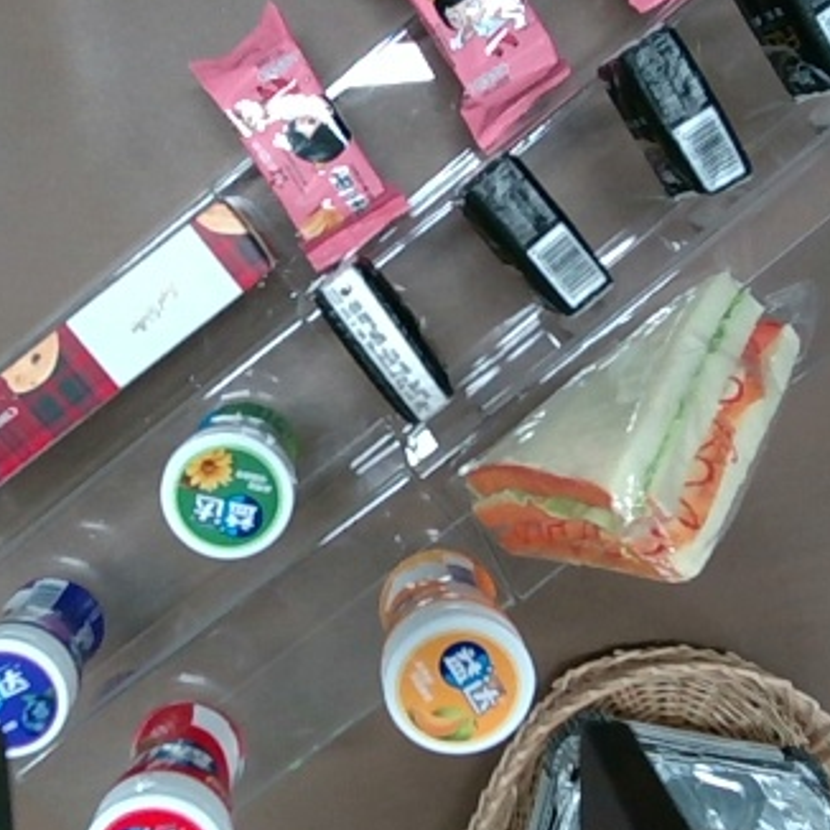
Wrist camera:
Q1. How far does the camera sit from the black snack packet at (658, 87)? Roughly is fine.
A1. 41 cm

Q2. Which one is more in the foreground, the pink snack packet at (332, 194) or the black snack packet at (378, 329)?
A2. The black snack packet

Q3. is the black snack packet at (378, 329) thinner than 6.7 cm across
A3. Yes

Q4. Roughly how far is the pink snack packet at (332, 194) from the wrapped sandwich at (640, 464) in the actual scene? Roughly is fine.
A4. 23 cm

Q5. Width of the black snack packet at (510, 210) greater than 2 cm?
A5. Yes

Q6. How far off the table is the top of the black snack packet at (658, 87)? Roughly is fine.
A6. 14 cm

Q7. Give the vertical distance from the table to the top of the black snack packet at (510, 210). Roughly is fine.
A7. 14 cm

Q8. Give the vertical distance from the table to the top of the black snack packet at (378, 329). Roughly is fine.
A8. 14 cm

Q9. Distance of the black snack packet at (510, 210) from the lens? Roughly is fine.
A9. 41 cm

